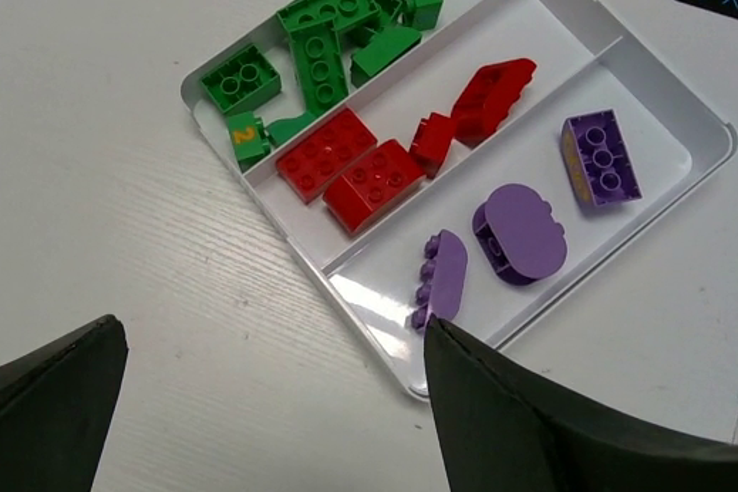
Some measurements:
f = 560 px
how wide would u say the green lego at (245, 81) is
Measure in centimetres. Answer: 4.7cm.
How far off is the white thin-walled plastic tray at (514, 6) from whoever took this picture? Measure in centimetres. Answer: 41.1cm.
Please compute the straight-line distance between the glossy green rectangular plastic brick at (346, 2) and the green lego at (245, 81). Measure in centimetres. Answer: 8.9cm.
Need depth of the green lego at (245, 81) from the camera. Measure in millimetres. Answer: 386mm.
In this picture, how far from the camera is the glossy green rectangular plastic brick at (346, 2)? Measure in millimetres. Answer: 385mm.
